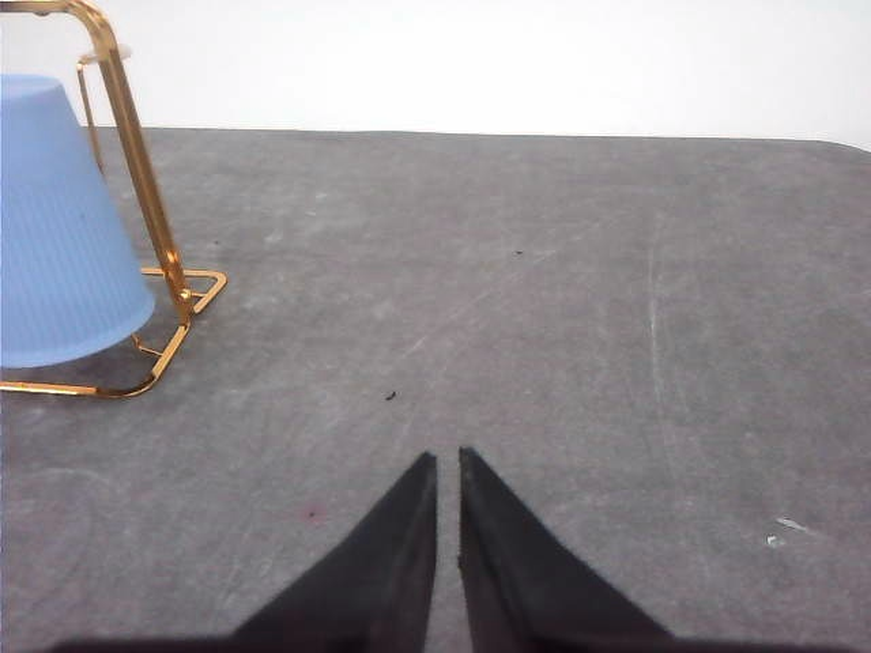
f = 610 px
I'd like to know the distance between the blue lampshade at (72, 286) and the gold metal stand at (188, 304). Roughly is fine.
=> Approximately 4 inches
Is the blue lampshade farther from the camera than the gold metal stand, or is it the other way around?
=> The gold metal stand
